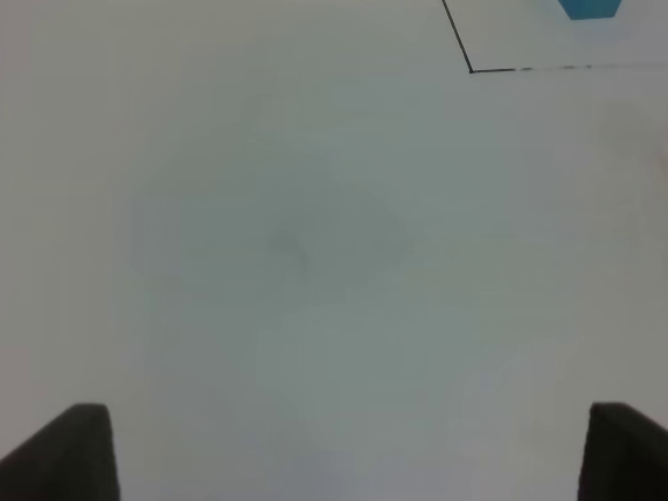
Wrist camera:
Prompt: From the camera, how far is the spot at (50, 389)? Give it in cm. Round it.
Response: 35 cm from the camera.

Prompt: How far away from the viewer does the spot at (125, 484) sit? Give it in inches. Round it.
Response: It's about 4 in away.

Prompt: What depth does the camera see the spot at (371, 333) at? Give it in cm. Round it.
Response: Close to 38 cm.

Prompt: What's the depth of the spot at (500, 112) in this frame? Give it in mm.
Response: I'd estimate 509 mm.

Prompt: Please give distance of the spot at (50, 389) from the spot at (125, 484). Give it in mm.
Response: Straight line: 282 mm.

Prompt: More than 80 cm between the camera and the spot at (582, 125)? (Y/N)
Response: N

